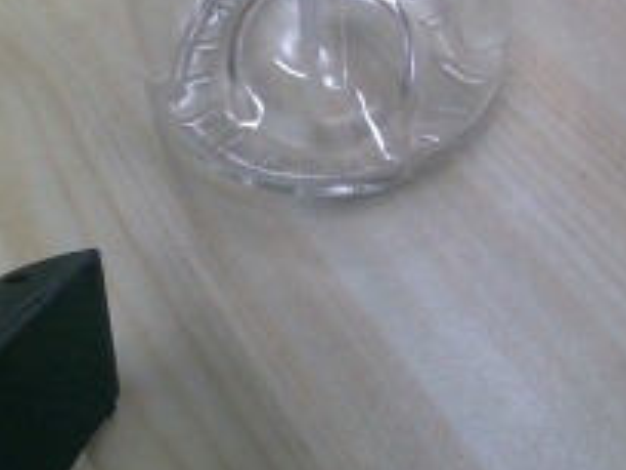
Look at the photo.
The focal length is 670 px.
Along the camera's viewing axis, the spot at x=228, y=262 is 10.7 centimetres out.
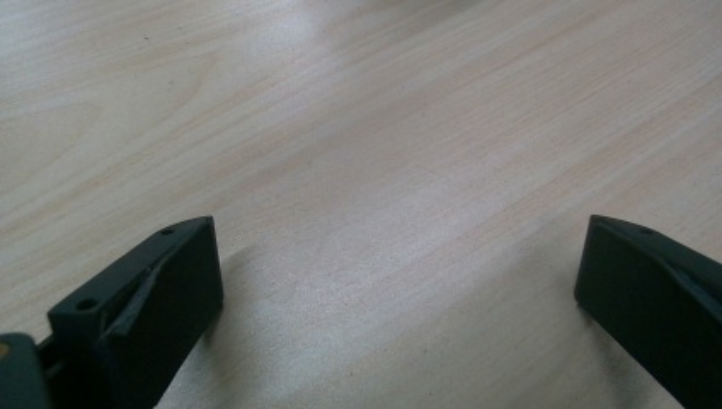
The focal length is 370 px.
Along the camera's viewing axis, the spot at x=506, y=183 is 11.3 centimetres out.
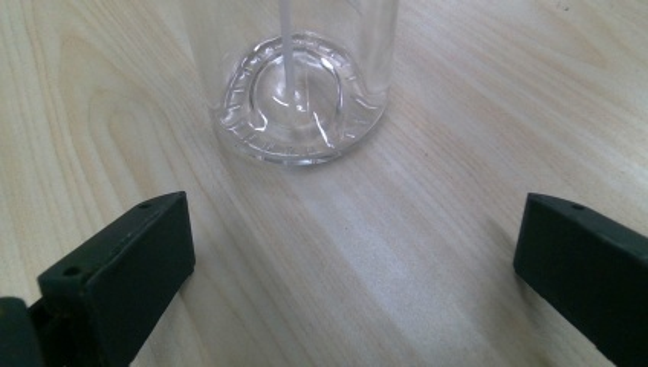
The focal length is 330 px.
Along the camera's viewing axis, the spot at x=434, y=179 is 10.8 centimetres out.
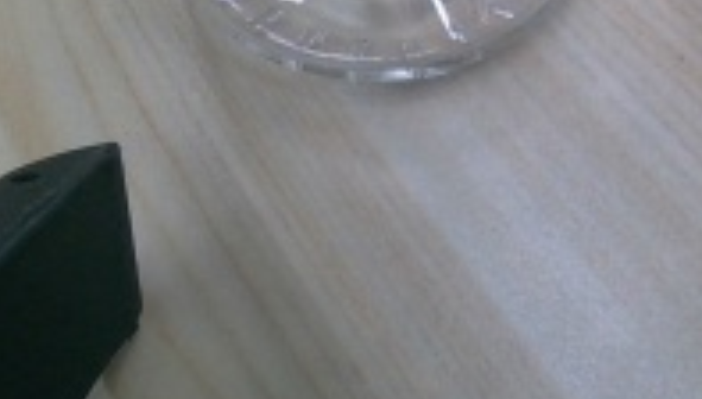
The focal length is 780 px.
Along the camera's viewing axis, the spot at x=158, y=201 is 10.7 centimetres out.
